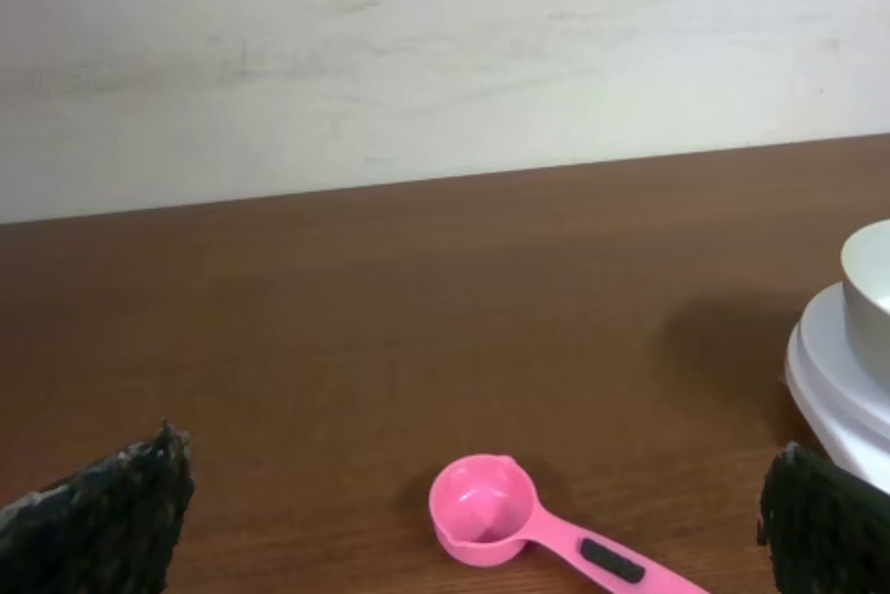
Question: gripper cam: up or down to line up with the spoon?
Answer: down

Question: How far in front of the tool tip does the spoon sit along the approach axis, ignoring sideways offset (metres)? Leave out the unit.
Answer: 0.127

